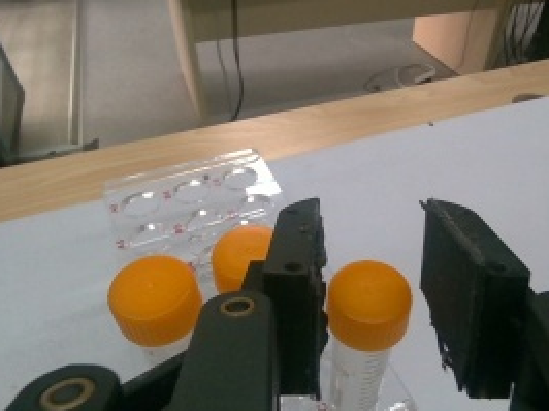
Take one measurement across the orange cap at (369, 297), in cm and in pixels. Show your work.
Real size ≈ 1.9 cm
Edge pixels: (369, 261), (369, 350)
Size in pixels = 350 - 261 = 89 px
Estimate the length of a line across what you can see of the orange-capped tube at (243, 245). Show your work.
Real size ≈ 1.8 cm
Edge pixels: (215, 281), (259, 226)
Size in pixels = √((259 - 215)² + (281 - 226)²) = 70 px
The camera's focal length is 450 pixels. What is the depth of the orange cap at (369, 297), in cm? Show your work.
Distance = focal length × real size / size in pixels = 450 × 1.9 / 89 = 9.6 cm
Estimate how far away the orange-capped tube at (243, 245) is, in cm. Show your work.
Distance = focal length × real size / size in pixels = 450 × 1.8 / 70 = 11.6 cm
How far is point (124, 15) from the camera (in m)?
2.523
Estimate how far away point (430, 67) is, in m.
2.008
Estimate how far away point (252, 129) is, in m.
0.423
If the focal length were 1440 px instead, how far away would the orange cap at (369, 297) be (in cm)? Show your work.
Distance = focal length × real size / size in pixels = 1440 × 1.9 / 89 = 30.7 cm
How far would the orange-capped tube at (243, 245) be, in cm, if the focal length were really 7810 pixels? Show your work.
Distance = focal length × real size / size in pixels = 7810 × 1.8 / 70 = 200.8 cm
